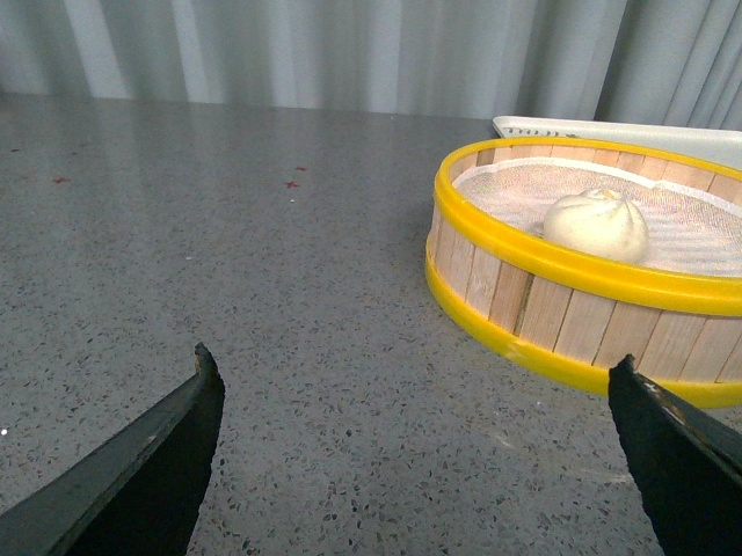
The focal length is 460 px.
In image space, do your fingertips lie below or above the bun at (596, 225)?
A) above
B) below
B

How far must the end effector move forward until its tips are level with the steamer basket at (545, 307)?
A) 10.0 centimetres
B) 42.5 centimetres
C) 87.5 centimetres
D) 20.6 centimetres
A

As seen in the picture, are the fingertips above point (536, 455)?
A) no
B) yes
B

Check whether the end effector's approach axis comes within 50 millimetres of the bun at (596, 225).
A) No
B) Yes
A

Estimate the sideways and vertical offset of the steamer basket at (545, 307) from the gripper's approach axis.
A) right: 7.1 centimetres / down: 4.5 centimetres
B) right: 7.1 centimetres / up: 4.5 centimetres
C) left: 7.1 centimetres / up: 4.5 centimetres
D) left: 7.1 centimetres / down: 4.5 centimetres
A

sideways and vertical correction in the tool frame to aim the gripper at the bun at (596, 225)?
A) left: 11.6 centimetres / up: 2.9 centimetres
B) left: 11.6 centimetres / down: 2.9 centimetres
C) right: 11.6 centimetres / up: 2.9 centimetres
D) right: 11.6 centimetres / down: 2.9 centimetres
D

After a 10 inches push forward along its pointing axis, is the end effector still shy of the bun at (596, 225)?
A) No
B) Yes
A

